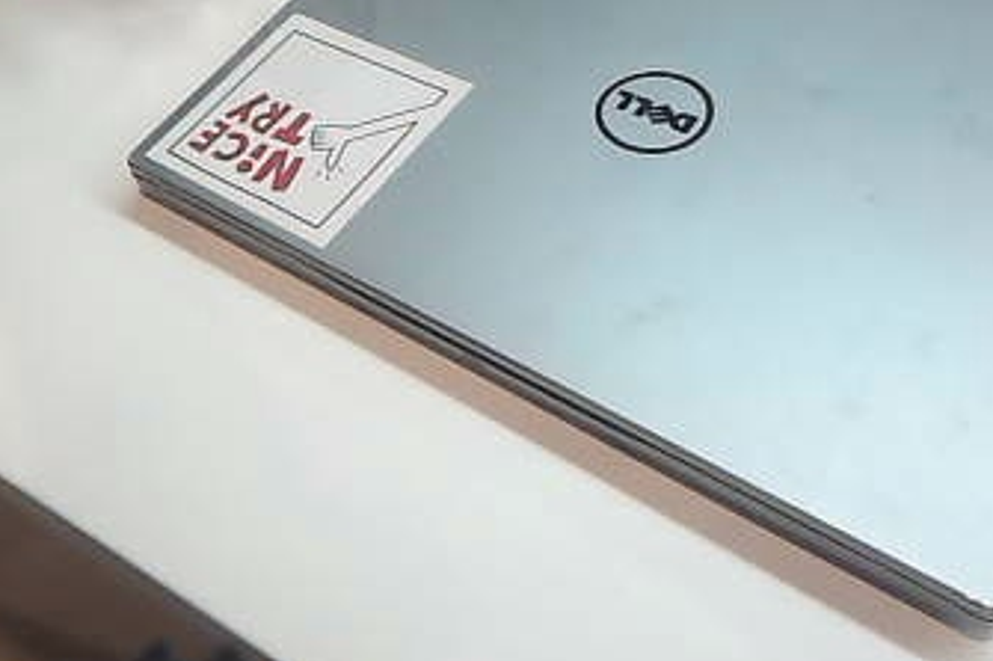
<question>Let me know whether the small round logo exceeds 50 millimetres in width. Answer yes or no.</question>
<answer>no</answer>
